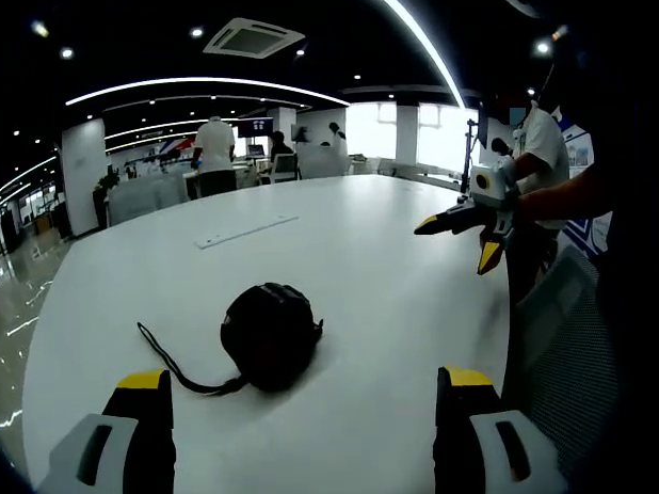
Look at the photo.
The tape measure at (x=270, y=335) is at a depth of 16.1 cm.
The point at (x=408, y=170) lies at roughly 487.0 cm from the camera.
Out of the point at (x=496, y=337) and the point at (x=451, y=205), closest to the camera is the point at (x=496, y=337).
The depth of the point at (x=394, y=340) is 24.1 cm.
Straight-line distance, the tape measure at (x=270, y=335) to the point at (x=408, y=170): 542.1 cm.
